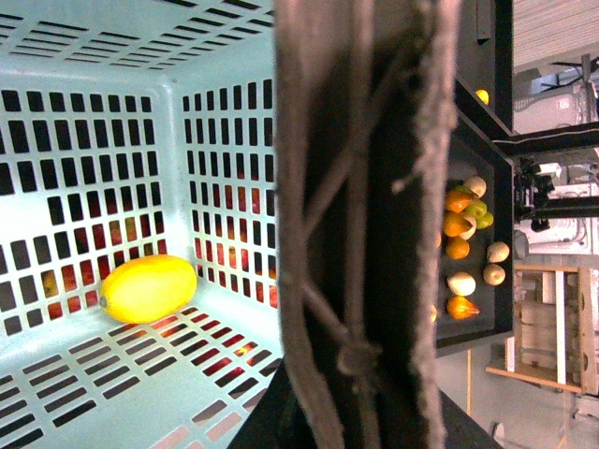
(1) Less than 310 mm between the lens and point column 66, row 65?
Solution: Yes.
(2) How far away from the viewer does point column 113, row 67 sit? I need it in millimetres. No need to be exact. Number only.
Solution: 165
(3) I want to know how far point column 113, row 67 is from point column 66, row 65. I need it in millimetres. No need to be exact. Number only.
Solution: 18
